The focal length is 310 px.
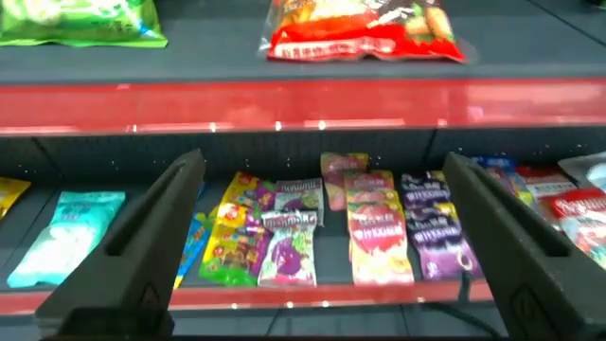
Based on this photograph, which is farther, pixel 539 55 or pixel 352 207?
pixel 352 207

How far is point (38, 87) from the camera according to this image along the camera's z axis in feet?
0.867

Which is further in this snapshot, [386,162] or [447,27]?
[386,162]

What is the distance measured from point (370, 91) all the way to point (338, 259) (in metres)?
0.408

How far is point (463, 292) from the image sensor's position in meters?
0.584

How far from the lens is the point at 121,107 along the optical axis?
268mm

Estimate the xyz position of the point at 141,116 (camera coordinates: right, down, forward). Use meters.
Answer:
(-0.138, -0.053, 0.269)

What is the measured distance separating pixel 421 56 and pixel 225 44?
0.186 metres

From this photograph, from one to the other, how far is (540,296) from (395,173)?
0.690 metres

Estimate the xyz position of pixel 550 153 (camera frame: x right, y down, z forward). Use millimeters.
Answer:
(615, -59, 767)

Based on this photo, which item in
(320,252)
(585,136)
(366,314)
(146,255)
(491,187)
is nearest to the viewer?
(146,255)

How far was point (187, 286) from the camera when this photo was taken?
0.558 metres

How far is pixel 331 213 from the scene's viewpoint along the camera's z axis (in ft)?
2.190

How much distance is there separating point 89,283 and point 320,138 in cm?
64.1

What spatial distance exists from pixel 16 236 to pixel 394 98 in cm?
75.0

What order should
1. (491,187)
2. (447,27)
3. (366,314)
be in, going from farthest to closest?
(366,314) > (447,27) > (491,187)

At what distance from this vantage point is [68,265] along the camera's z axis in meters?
0.544

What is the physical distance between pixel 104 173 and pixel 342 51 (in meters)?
0.677

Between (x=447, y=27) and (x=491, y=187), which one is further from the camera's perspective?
(x=447, y=27)

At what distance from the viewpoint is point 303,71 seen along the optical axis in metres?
0.268

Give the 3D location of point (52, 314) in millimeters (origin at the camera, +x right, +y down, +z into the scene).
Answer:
(-51, 28, 64)

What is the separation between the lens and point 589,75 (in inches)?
10.62

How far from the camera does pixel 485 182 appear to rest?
105 mm
